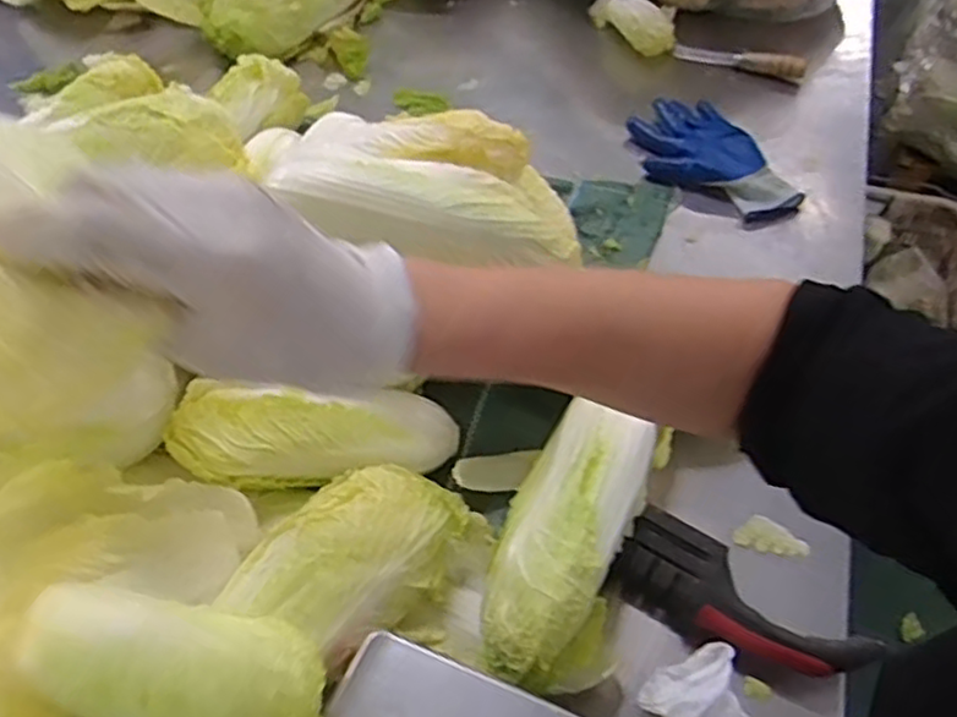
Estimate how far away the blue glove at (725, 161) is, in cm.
94.3
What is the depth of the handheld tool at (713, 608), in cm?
59.6
